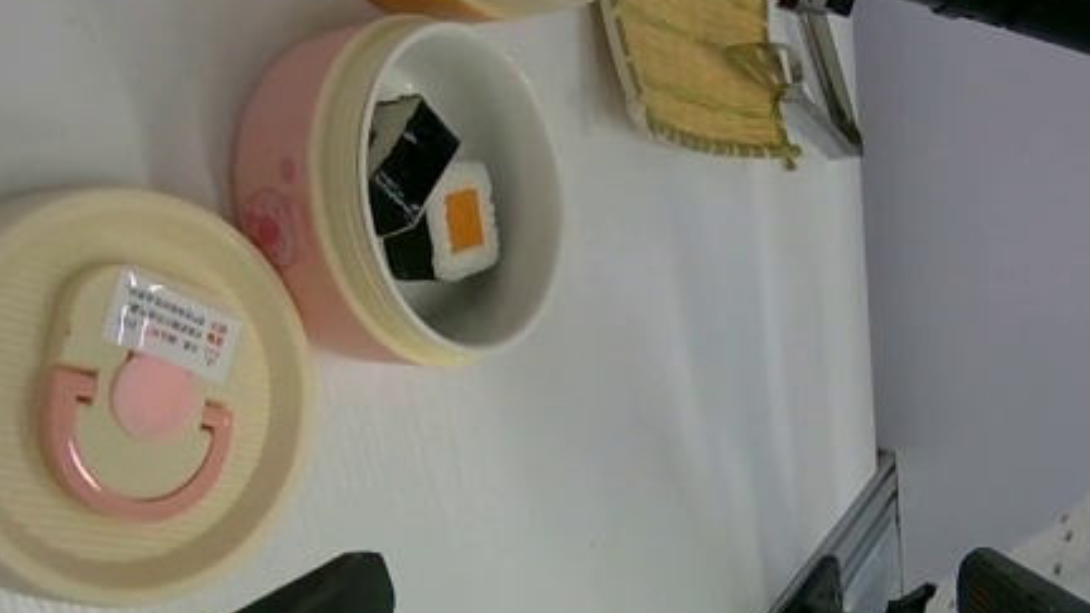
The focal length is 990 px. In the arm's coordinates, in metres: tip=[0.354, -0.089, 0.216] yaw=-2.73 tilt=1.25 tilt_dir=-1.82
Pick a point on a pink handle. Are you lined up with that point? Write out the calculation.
Pink handle: at (71, 389)
Where the gripper would land if it went straight down: (8, 521)
Gap right in the image ≈ 0.015 m
Gap up in the image ≈ 0.033 m
Image right, in the arm's axes = (cos(yaw), sin(yaw)) = (cos(-2.73), sin(-2.73)) = (-0.916, -0.400)
Image up, in the arm's axes = (-sin(yaw), cos(yaw)) = (0.400, -0.916)
Move = gap right * image right + gap up * image up = 0.015 * (-0.916, -0.400) + 0.033 * (0.400, -0.916) = (-0.001, -0.036) m
Target = tip + move = (0.354, -0.089) + (-0.001, -0.036) = (0.353, -0.125) m
Distance to move = sqrt((-0.001)^2 + (-0.036)^2) = 0.036 m
Lined up (within 0.02 m)? 0.036 >= 0.02, so no
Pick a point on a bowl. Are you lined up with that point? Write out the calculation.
Bowl: at (306, 124)
Where the gripper would land if it went straight down: (8, 521)
Gap right in the image ≈ 0.073 m
Gap up in the image ≈ 0.111 m
Image right, in the arm's axes = (cos(yaw), sin(yaw)) = (cos(-2.73), sin(-2.73)) = (-0.916, -0.400)
Image up, in the arm's axes = (-sin(yaw), cos(yaw)) = (0.400, -0.916)
Move = gap right * image right + gap up * image up = 0.073 * (-0.916, -0.400) + 0.111 * (0.400, -0.916) = (-0.022, -0.131) m
Target = tip + move = (0.354, -0.089) + (-0.022, -0.131) = (0.332, -0.220) m
Distance to move = sqrt((-0.022)^2 + (-0.131)^2) = 0.133 m
Lined up (within 0.02 m)? 0.133 >= 0.02, so no
